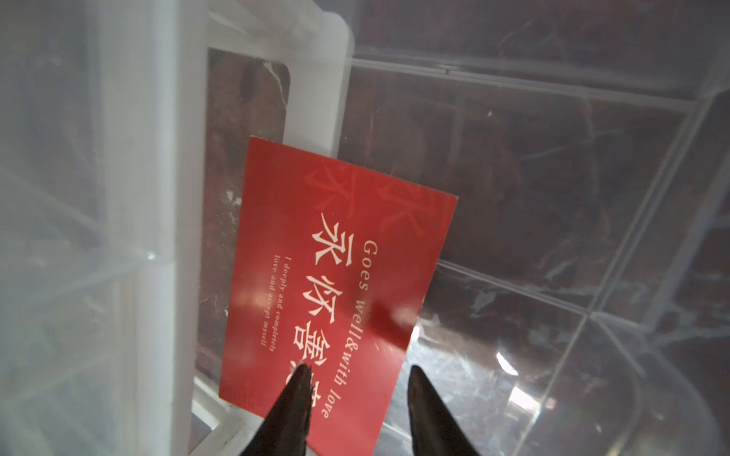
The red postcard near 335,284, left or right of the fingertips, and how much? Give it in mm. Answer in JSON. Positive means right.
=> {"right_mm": -10}
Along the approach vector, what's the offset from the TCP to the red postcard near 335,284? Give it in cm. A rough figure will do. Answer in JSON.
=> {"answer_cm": 3}
